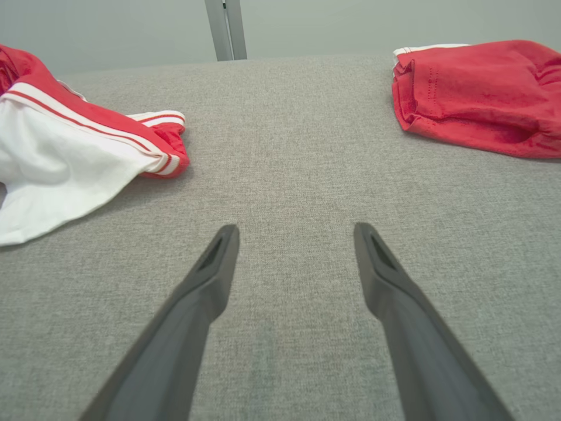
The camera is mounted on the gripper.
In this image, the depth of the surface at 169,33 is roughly 65.1 centimetres.
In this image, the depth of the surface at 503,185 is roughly 19.6 centimetres.
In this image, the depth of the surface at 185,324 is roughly 6.8 centimetres.
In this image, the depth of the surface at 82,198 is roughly 19.1 centimetres.
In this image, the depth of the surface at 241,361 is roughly 13.8 centimetres.
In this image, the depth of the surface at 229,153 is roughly 22.8 centimetres.
